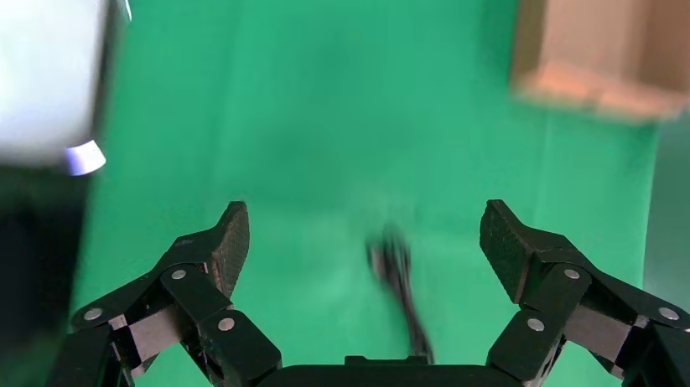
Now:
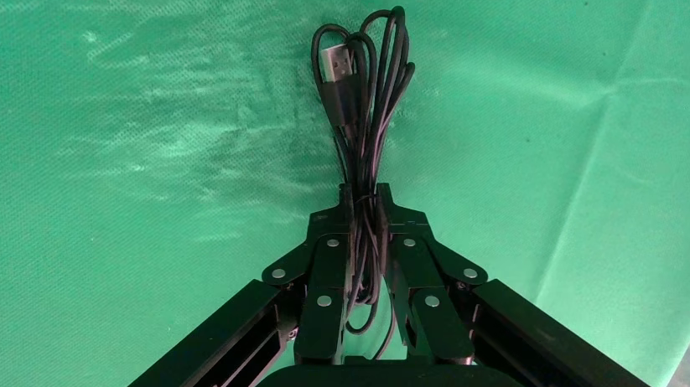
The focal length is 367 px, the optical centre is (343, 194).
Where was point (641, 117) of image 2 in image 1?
hidden
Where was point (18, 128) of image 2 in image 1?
[276, 279]
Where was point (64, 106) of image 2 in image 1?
[293, 269]
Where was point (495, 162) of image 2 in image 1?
[468, 283]
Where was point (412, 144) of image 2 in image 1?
[429, 277]
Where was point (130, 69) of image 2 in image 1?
[317, 254]
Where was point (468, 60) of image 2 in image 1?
[449, 239]
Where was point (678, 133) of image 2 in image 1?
hidden
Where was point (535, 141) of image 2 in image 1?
[486, 271]
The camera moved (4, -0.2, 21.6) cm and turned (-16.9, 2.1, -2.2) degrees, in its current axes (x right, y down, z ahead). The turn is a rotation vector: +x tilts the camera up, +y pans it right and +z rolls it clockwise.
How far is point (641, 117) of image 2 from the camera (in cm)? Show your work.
In image 1: hidden, so can't triangulate
Estimated depth ≈ 18.9 cm
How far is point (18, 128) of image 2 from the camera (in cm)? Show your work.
In image 1: (276, 279)
Lens distortion: small
Without the rotation = (276, 279) rotated by (16.9, -2.1, 2.2) degrees = (262, 167)
Disparity in x = 262 - 18 = 244 px
Pixels from centre = 262 - 343 = -81 px
Depth = (focal length · move right - pixels from centre · move ahead) / disparity = (367 · 4 - (-81) · 21.6) / 244 = (1468 - (-1749.6)) / 244 = 3217.6 / 244 = 13.2 cm
